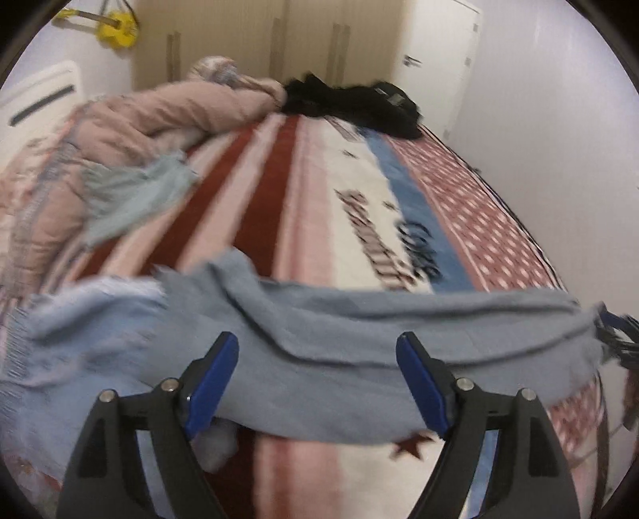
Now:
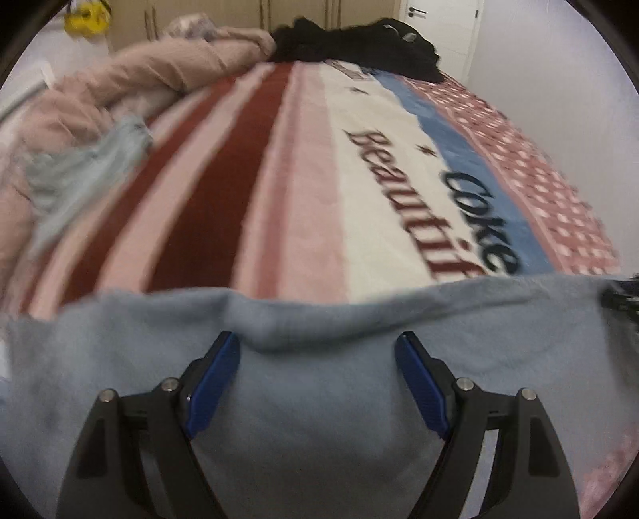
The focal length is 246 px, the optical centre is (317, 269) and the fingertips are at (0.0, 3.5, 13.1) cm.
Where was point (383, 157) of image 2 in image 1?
[360, 212]
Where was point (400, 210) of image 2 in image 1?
[367, 246]
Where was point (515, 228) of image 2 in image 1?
[445, 257]
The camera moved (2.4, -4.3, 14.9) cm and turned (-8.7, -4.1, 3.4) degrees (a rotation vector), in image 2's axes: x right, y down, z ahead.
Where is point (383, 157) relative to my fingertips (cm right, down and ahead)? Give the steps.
Match in image 1: (360, 212)
Lens distortion: too large to triangulate
Estimated depth ≈ 24.5 cm
Right of the camera ≈ 7.3 cm
Down from the camera ≈ -12.3 cm
Offset = (right, down, depth) − fingertips = (7.3, -12.3, 24.5) − (0.0, 3.5, 13.1) = (7.3, -15.8, 11.4) cm
Between the fingers? no
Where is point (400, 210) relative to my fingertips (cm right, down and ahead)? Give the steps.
Match in image 1: (367, 246)
Lens distortion: too large to triangulate
Estimated depth ≈ 19.9 cm
Right of the camera ≈ 7.1 cm
Down from the camera ≈ -5.1 cm
Offset = (right, down, depth) − fingertips = (7.1, -5.1, 19.9) − (0.0, 3.5, 13.1) = (7.1, -8.6, 6.8) cm
Between the fingers? no
